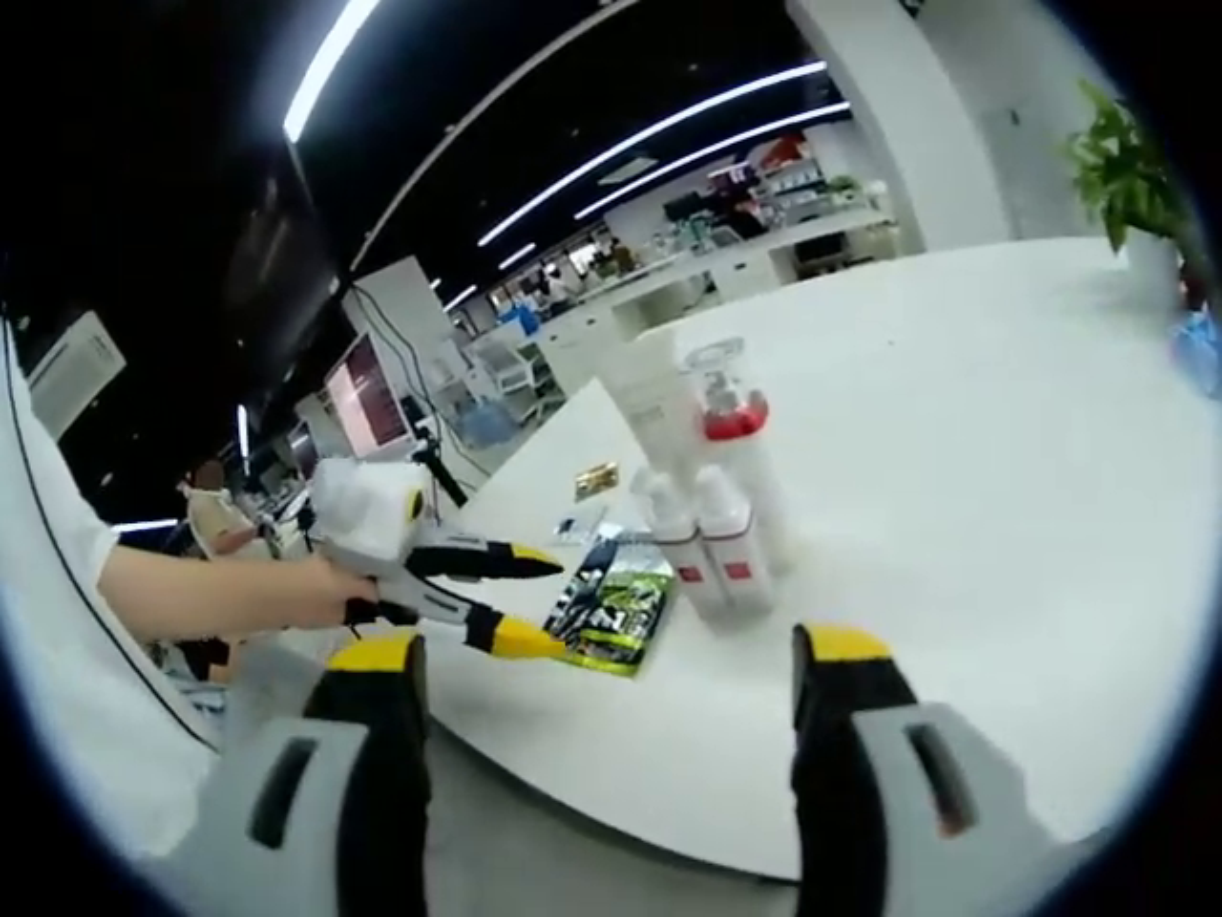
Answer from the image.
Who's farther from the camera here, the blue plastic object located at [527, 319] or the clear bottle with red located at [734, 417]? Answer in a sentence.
Of the blue plastic object located at [527, 319] and the clear bottle with red located at [734, 417], the more remote from the camera is the blue plastic object.

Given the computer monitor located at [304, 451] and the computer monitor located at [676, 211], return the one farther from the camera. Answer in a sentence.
Of the computer monitor located at [304, 451] and the computer monitor located at [676, 211], the camera is farther from the computer monitor located at [676, 211].

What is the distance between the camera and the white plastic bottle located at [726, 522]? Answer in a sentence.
The white plastic bottle located at [726, 522] sits 21.2 centimeters from the camera.

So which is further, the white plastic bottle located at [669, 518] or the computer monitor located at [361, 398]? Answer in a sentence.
Looking at the white plastic bottle located at [669, 518] and the computer monitor located at [361, 398], the one further back is the computer monitor.

